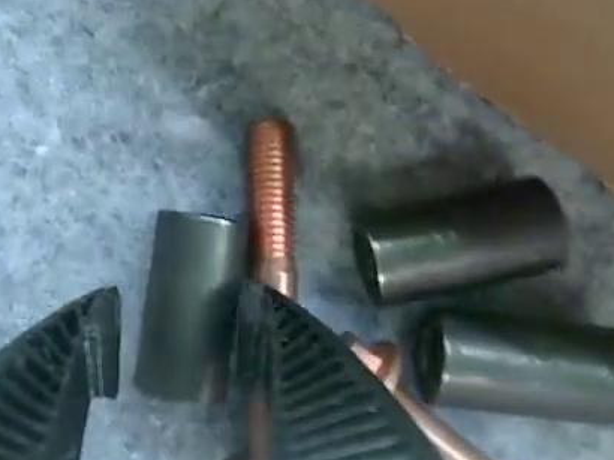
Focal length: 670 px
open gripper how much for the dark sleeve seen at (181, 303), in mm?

Somewhere near 18 millimeters.

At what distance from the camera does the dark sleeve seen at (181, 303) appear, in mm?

Approximately 128 millimeters.

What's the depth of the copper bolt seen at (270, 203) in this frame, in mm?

It's 134 millimeters away.

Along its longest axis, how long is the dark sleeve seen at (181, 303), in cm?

I make the dark sleeve seen at (181, 303) about 3.5 centimeters.

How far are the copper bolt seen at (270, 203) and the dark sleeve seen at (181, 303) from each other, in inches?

The distance is about 1.0 inches.

